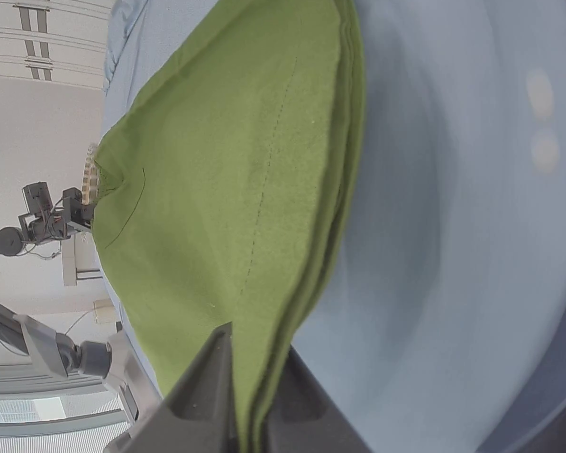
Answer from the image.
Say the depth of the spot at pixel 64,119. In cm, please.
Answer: I'd estimate 179.1 centimetres.
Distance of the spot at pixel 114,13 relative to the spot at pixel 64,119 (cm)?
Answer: 215.0 centimetres or so.
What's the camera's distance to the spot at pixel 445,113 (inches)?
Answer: The spot at pixel 445,113 sits about 3.1 inches away.
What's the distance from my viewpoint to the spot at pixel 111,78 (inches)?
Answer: I'd say 34.1 inches.
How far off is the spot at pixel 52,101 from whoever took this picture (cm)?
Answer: It's roughly 156.4 centimetres from the lens.
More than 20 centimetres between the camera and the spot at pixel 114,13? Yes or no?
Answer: Yes.
